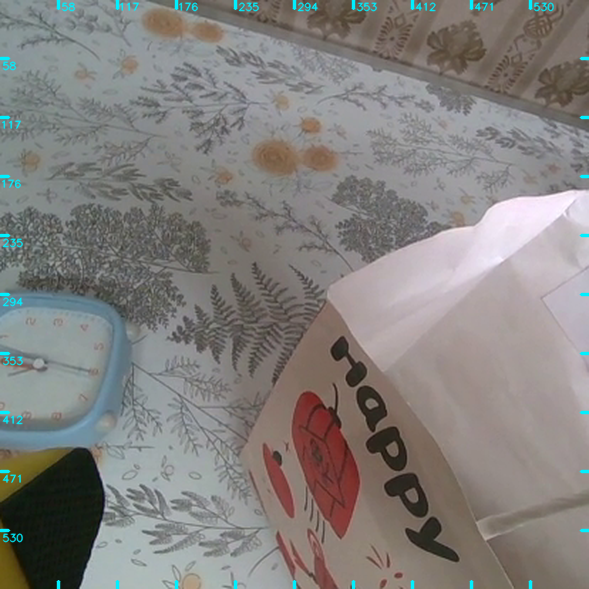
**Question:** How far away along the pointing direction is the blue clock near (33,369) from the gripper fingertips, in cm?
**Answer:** ~19.8 centimeters

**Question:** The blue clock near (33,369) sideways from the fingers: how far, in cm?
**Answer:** left 19.6 centimeters

